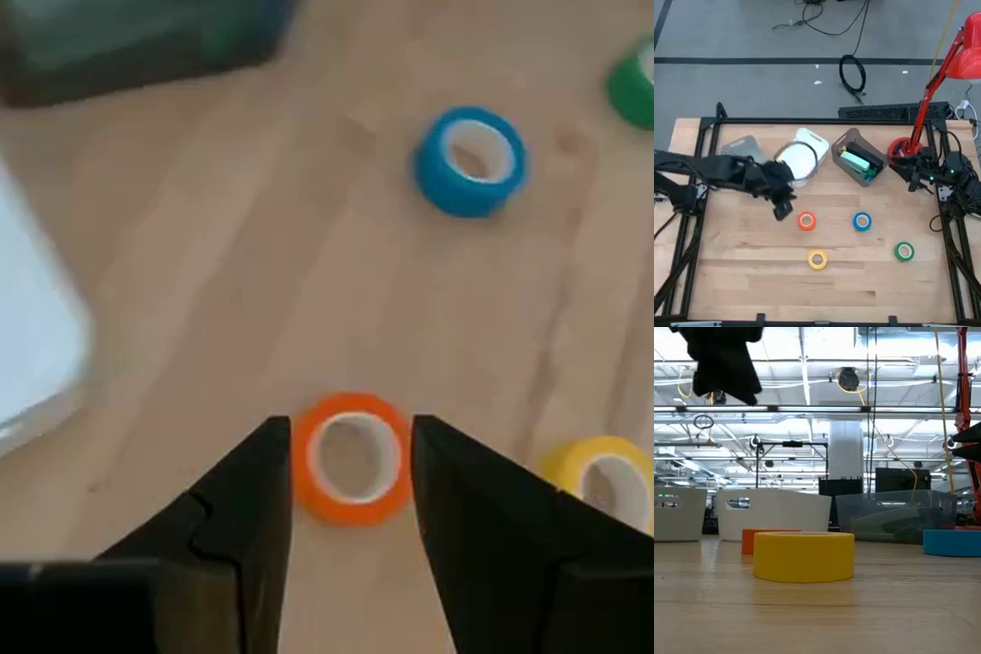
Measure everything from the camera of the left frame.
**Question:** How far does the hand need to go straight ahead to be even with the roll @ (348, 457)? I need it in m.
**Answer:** about 0.164 m

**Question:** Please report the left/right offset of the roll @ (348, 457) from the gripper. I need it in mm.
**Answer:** right by 17 mm

